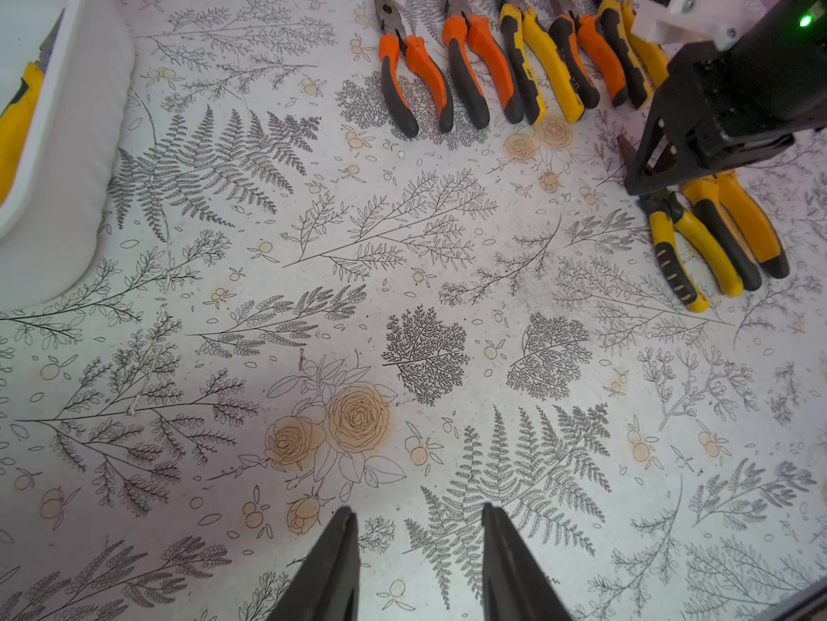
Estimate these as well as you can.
> In the wrist-mounted camera's picture, how far above or below the tool's aim does the pliers near (396, 42) appear (centimeters)?
The TCP, moving up or down in the tool frame to center on the pliers near (396, 42), needs to go 14.9 centimetres up.
> In the wrist-mounted camera's picture, how far above or below the tool's aim does the white storage box near (47, 199) appear (centimeters)?
The TCP, moving up or down in the tool frame to center on the white storage box near (47, 199), needs to go 6.1 centimetres up.
> Can you see if the white storage box near (47, 199) is left of the fingertips? True or false?
true
> How far forward of the tool tip is the white storage box near (47, 199), along the tool axis (centimeters)?
The gripper's remaining advance to be level with the white storage box near (47, 199) is 12.2 centimetres.
> Distance from the jaw tips to the pliers near (396, 42) along the approach axis (centimeters)?
The fingertips would come level with the pliers near (396, 42) after a forward move of 27.7 centimetres.
